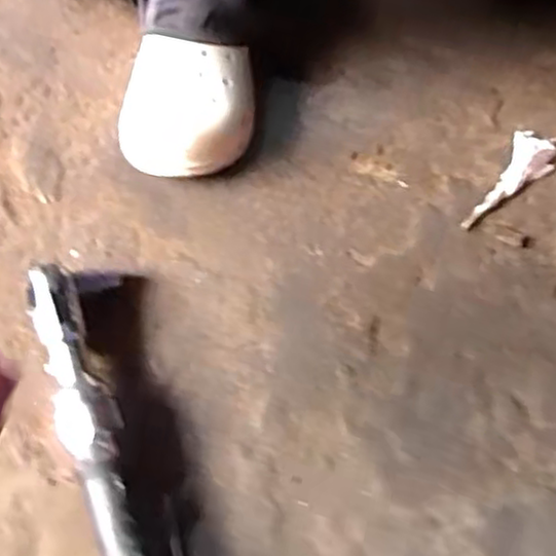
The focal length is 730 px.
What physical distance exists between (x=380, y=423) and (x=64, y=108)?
0.369 m

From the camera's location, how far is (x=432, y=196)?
24.93 inches

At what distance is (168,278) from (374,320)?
16.2 cm

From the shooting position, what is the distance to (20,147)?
596 mm

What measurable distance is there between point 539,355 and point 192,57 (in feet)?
1.174

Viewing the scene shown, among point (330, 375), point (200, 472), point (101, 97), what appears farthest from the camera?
point (101, 97)

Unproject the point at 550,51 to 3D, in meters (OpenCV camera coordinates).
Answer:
(0.271, -0.227, 0.738)

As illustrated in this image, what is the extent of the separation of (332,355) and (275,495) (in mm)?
111

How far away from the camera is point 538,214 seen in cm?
63.2

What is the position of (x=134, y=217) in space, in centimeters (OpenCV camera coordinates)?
(-11.8, -5.0, 58.5)

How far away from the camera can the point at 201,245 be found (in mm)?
580

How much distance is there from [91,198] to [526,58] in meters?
0.446

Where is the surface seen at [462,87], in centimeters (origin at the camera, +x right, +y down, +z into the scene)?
(17.3, -18.0, 69.2)

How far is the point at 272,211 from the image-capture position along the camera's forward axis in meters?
0.603

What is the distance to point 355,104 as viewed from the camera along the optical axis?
0.662 meters

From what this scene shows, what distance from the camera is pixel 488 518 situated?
523mm

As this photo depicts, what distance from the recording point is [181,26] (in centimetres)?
57.7

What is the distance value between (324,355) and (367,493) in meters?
0.100

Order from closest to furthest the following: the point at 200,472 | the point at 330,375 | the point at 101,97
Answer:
the point at 200,472, the point at 330,375, the point at 101,97

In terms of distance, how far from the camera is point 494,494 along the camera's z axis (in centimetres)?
52.6

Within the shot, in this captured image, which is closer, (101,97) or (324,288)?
(324,288)

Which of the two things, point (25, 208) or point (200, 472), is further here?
point (25, 208)
